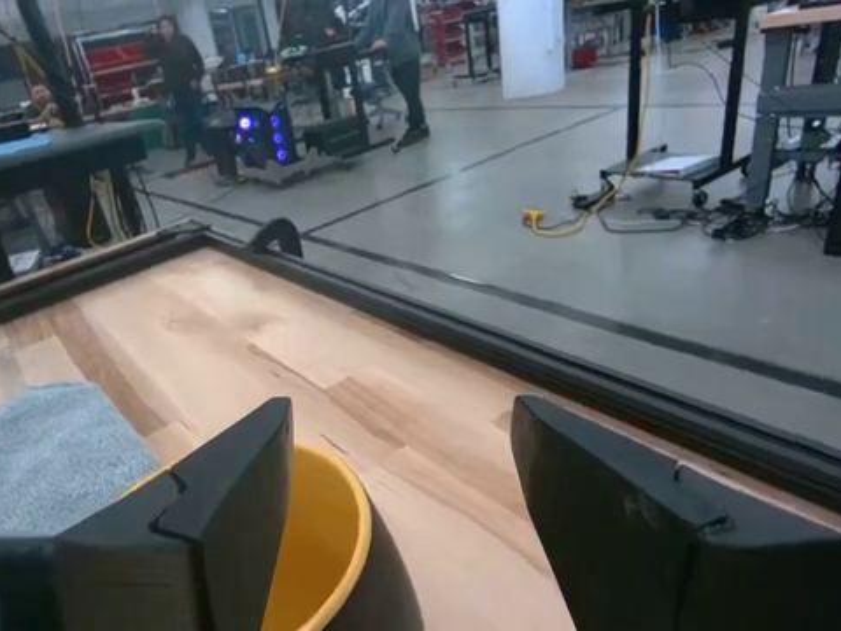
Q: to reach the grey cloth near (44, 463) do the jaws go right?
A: No
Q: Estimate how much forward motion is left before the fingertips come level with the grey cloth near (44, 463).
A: Projected onto the approach axis, the distance from the fingertips to the grey cloth near (44, 463) comes to 20.4 centimeters.
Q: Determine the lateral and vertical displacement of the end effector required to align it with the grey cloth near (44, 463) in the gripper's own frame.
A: To line the gripper up with the grey cloth near (44, 463) in its own frame, it should move 20.1 centimeters to the left and 15.4 centimeters down.
